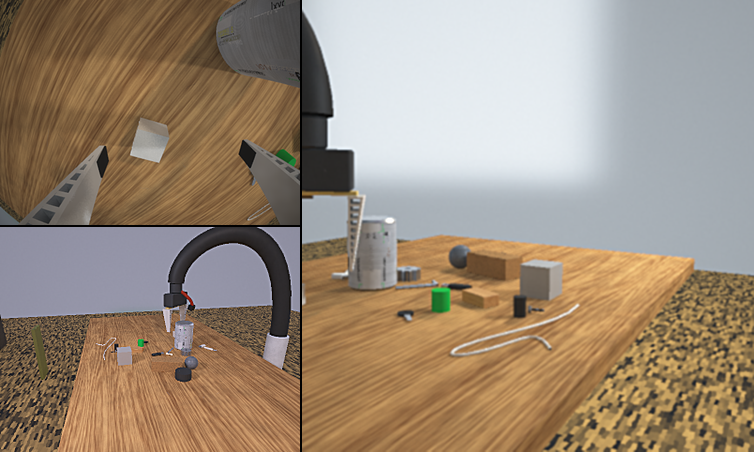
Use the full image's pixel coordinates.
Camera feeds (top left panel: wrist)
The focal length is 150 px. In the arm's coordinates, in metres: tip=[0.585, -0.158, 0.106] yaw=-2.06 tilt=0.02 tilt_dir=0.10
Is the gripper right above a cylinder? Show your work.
Cylinder: pixel (286, 157)
Spot straight below the gripper: (171, 127)
Error right in the image ≈ 0.171 m
Error up in the image ≈ -0.048 m
Image right, in the arm's axes = (cos(yaw), sin(yaw)) = (cos(-2.06), sin(-2.06)) = (-0.470, -0.883)
Image up, in the arm's axes = (-sin(yaw), cos(yaw)) = (0.883, -0.470)
Move = error right × image right + error up × image up = 0.171 × (-0.470, -0.883) + (-0.048) × (0.883, -0.470) = (-0.123, -0.128) m
Target = tip + move = (0.585, -0.158) + (-0.123, -0.128) = (0.462, -0.286) m
Distance to move = √((-0.123)² + (-0.128)²) = 0.178 m
Lined up (within 0.02 m)? 0.178 ≥ 0.02, so no
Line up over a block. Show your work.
Block: pixel (150, 140)
Spot straight below the gripper: (171, 127)
Error right in the image ≈ -0.022 m
Error up in the image ≈ 0.001 m
Image right, in the arm's axes = (cos(yaw), sin(yaw)) = (cos(-2.06), sin(-2.06)) = (-0.470, -0.883)
Image up, in the arm's axes = (-sin(yaw), cos(yaw)) = (0.883, -0.470)
Move = error right × image right + error up × image up = -0.022 × (-0.470, -0.883) + 0.001 × (0.883, -0.470) = (0.011, 0.019) m
Target = tip + move = (0.585, -0.158) + (0.011, 0.019) = (0.596, -0.139) m
Distance to move = √(0.011² + 0.019²) = 0.022 m
Lined up to begin with (within 0.02 m)? 0.022 ≥ 0.02, so no
